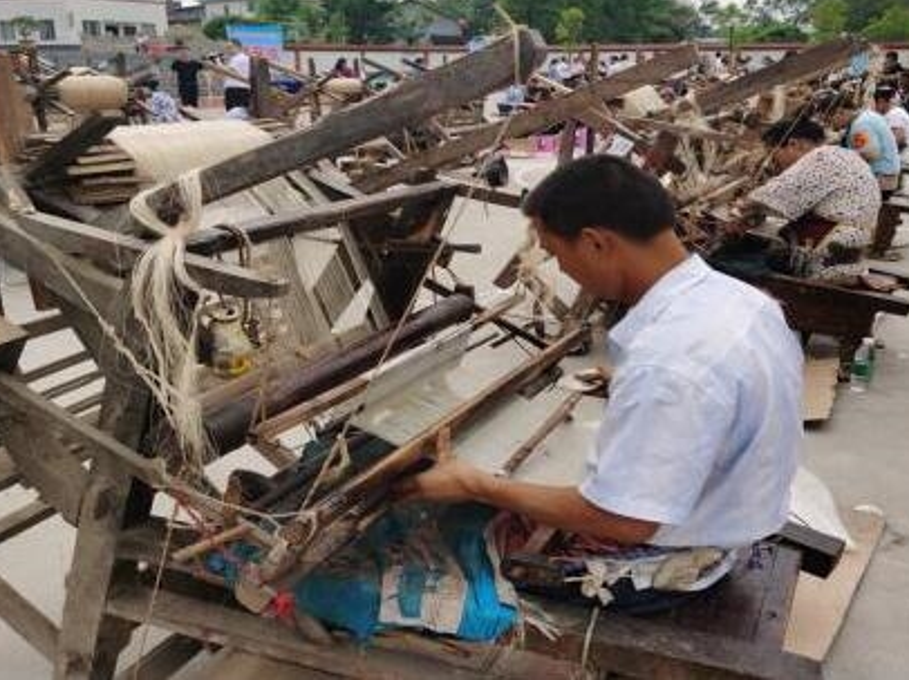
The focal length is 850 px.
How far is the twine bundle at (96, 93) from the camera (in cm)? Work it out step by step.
Edges: (55, 92), (128, 90)
Real size ~ 28.5 cm
Size in the image = sqrt((128 - 55)**2 + (92 - 90)**2) = 73 px
Distance = focal length * real size / size in the image = 850 * 28.5 / 73 = 331.8 cm
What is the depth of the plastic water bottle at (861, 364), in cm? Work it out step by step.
Edges: (867, 337), (857, 391)
Real size ~ 34.4 cm
Size in the image = sqrt((867 - 857)**2 + (391 - 337)**2) = 55 px
Distance = focal length * real size / size in the image = 850 * 34.4 / 55 = 531.6 cm
